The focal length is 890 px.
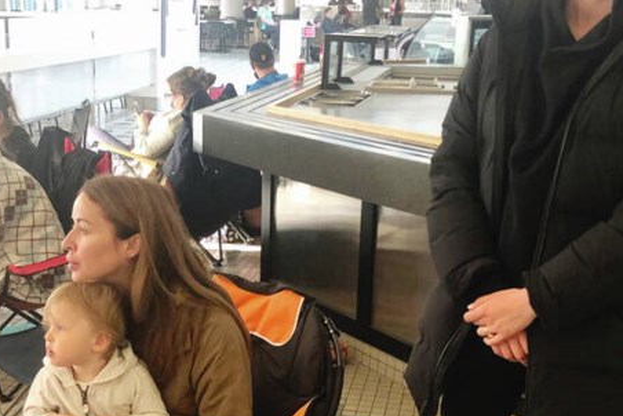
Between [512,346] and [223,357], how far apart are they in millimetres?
601

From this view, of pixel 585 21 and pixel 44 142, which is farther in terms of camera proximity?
pixel 44 142

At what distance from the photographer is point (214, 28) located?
24.6 metres

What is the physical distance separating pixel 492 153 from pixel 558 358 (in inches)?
16.6

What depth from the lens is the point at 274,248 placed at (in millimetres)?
4361

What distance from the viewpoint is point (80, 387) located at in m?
1.91

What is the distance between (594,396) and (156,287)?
0.94m

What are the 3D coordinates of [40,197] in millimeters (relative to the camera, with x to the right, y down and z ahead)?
(-998, -38, 3236)

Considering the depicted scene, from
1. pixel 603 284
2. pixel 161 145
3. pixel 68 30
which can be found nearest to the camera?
pixel 603 284

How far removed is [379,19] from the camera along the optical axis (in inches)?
804

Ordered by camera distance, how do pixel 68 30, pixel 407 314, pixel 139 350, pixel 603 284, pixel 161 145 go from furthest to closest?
1. pixel 68 30
2. pixel 161 145
3. pixel 407 314
4. pixel 139 350
5. pixel 603 284

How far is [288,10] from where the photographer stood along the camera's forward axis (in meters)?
29.0

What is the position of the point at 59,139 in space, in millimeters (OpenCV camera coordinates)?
(-1100, -297, 3861)

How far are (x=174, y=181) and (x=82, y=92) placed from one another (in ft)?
22.7

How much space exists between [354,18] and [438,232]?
19.7 meters

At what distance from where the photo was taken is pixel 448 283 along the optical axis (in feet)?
5.98

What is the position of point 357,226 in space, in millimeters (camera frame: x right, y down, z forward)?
(197, 82, 3822)

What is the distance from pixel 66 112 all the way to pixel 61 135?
7213mm

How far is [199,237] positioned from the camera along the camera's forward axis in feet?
15.4

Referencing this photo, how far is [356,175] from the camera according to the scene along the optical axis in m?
3.34

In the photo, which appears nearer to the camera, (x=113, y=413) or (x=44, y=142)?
(x=113, y=413)

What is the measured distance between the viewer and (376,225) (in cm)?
367
